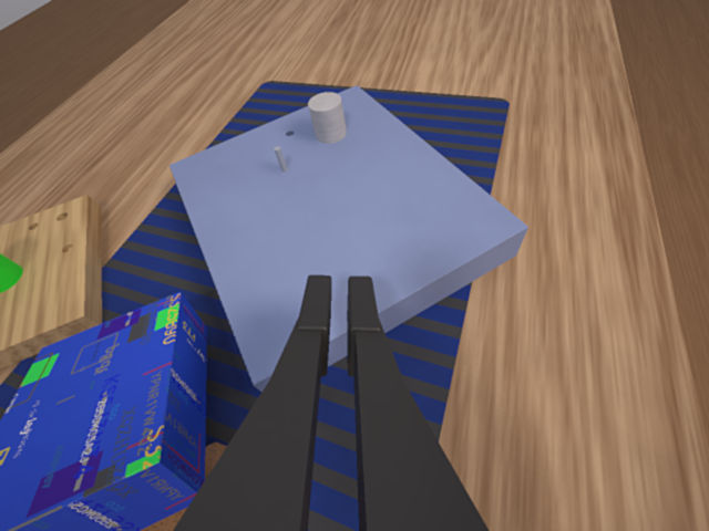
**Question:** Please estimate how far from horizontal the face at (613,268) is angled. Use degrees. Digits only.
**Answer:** 0

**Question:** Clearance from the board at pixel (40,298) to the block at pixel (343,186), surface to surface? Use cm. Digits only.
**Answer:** 7.3

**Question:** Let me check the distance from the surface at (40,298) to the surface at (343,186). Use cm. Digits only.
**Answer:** 21.3

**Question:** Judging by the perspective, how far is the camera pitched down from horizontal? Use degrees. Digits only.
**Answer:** 55

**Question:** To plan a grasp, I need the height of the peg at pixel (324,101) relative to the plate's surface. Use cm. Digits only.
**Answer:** 2.7

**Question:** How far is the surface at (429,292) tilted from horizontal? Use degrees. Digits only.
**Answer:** 90

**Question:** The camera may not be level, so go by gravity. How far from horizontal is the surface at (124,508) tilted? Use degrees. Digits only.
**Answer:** 70

